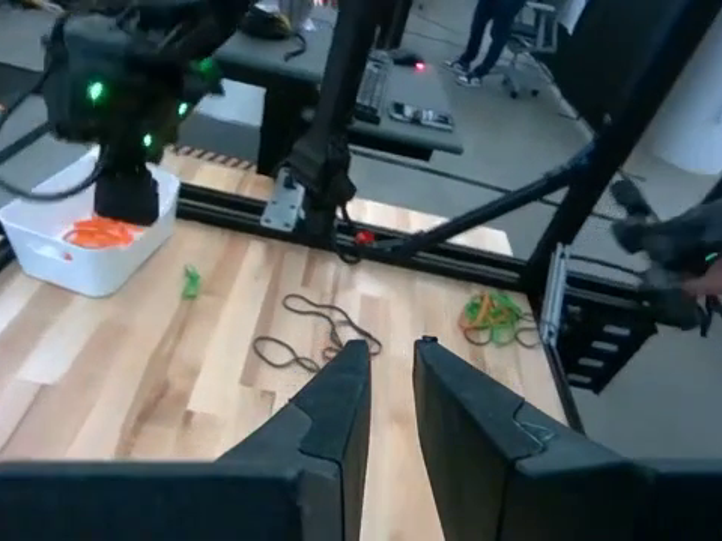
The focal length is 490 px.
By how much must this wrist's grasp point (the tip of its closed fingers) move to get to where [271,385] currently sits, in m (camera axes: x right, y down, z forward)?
(-0.109, 0.111, 0.440)

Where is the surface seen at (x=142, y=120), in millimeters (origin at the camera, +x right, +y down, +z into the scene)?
(-205, -140, 450)

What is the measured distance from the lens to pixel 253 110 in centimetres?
313.4

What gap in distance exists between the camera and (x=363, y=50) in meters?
0.60

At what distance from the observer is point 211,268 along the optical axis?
675mm

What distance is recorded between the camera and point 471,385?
0.269 ft

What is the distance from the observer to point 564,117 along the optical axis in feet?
15.36

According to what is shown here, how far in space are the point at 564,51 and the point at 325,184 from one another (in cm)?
505.8

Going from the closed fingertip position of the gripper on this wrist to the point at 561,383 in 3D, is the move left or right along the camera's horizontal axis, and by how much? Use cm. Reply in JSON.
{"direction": "right", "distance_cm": 26.3}

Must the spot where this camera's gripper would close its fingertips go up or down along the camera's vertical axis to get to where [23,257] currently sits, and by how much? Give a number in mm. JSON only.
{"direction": "up", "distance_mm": 35}

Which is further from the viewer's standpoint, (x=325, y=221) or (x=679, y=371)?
(x=679, y=371)

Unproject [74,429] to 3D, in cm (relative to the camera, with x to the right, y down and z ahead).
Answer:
(-27.5, 15.2, 45.5)

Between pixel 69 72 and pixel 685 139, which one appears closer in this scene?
pixel 69 72

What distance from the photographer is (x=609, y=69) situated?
4.10m

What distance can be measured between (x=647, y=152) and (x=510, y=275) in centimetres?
442.9

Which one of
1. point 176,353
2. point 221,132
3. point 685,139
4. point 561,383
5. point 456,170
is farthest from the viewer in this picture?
point 685,139

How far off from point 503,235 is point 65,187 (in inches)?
28.67

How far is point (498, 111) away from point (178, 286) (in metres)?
4.30

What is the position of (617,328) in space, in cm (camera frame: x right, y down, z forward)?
(43.4, 9.8, 83.3)

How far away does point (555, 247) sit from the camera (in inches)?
29.59

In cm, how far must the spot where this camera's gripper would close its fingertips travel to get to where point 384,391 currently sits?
48.8

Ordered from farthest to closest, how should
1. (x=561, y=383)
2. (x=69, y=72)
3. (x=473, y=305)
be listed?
1. (x=473, y=305)
2. (x=561, y=383)
3. (x=69, y=72)

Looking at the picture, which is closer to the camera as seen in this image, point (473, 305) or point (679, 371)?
point (473, 305)

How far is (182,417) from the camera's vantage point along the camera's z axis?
1.615 feet

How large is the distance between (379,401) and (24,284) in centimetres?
44.9

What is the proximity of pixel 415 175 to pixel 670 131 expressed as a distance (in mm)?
2669

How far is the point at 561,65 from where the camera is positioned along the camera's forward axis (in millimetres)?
4900
